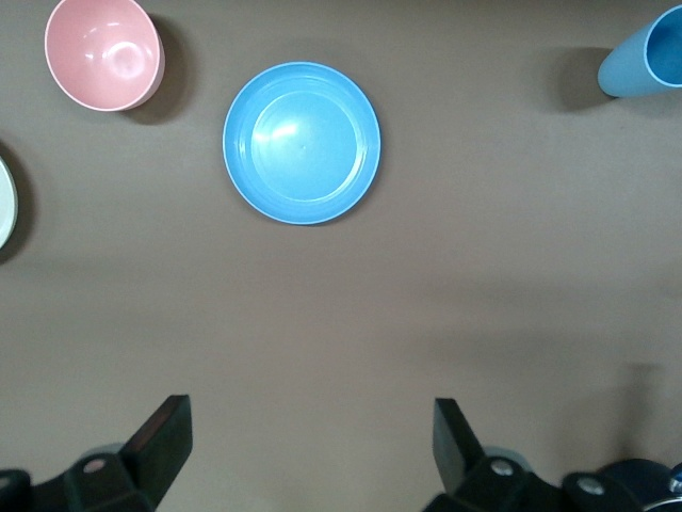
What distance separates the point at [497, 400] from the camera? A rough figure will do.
Estimated at 0.59 metres.

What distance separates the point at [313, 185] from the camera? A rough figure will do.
Estimated at 0.54 metres.

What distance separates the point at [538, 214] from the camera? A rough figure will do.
Estimated at 0.55 metres.

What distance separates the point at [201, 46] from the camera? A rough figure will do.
Estimated at 0.52 metres.

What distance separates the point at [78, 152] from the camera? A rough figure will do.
Estimated at 0.55 metres.

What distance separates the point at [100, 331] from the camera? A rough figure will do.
Estimated at 0.59 metres.

